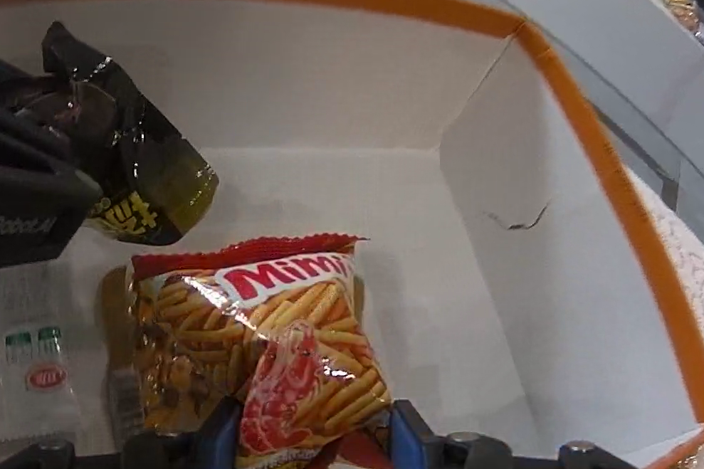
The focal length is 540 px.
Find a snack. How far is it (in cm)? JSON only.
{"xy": [256, 321], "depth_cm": 12.9}
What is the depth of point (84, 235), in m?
0.23
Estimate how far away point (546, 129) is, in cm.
22.7
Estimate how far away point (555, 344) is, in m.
0.23
